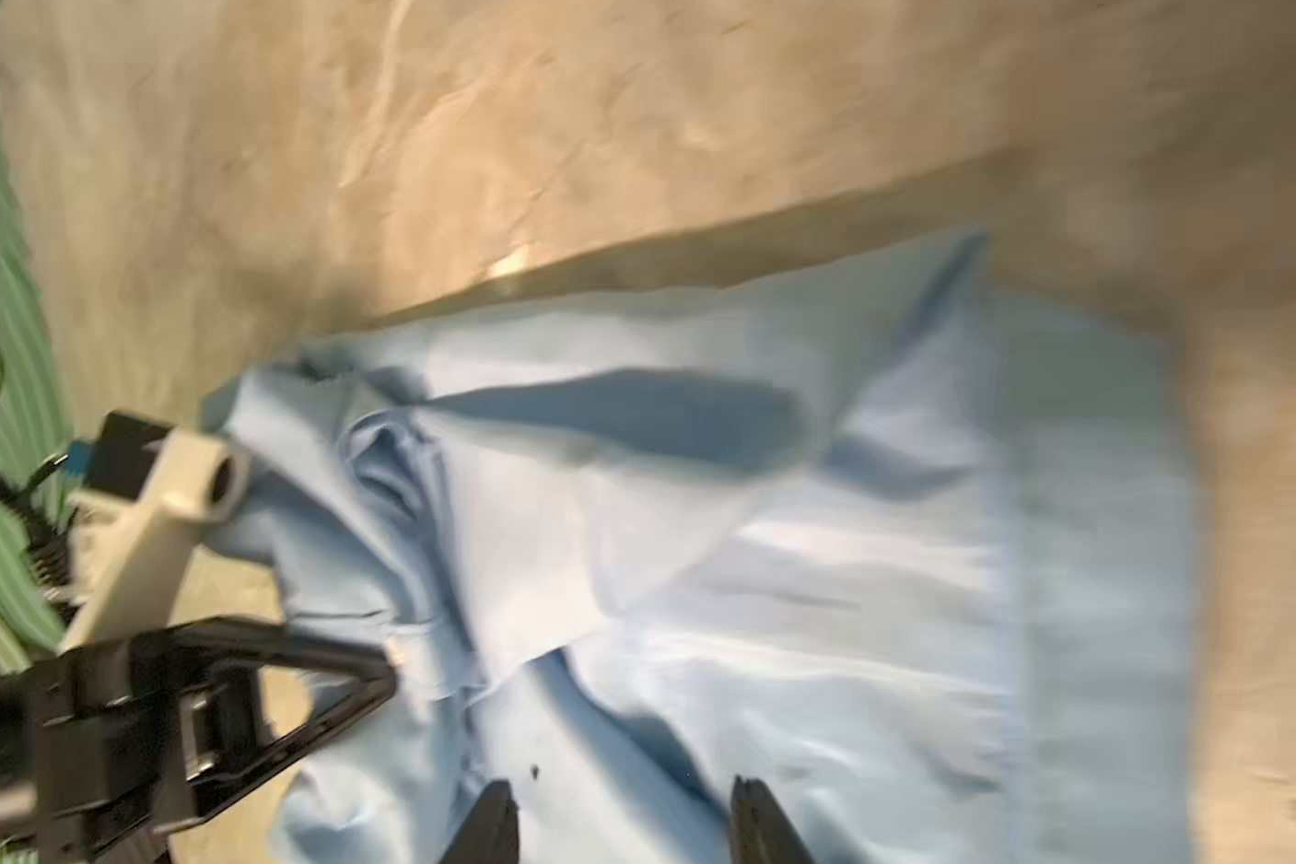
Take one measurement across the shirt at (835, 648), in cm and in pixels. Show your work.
Real size ≈ 26.3 cm
Edges: (357, 726), (1197, 590)
Apparent size = √((1197 - 357)² + (726 - 590)²) = 851 px
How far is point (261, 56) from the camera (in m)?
0.297
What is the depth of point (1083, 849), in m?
0.144
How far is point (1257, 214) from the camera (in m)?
0.120
